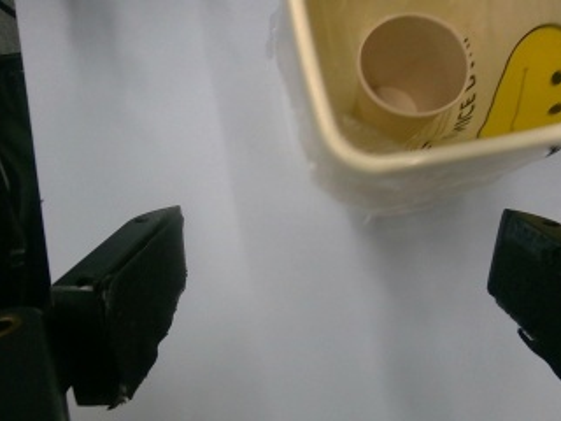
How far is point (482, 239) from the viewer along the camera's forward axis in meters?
0.313

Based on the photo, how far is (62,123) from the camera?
335 mm

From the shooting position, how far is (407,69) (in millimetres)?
297

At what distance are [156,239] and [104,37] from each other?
333 mm

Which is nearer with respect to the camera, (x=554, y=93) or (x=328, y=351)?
(x=554, y=93)

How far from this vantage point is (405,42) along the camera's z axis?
0.270 metres

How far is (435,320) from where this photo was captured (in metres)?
0.307

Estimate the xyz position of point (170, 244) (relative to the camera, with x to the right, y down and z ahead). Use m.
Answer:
(-0.024, 0.008, 0.085)

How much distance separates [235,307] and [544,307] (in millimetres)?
263

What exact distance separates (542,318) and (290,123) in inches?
10.85

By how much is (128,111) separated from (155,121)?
0.082 ft

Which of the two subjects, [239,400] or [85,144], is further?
[85,144]

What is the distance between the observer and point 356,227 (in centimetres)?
31.7

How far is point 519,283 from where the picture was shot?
80mm

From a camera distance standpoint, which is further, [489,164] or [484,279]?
[484,279]

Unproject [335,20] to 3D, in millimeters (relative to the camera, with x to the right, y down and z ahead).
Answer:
(41, -139, 275)

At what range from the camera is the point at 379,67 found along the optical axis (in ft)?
0.971

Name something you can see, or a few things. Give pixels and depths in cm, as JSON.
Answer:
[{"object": "paper cup", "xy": [412, 62], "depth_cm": 28.7}]
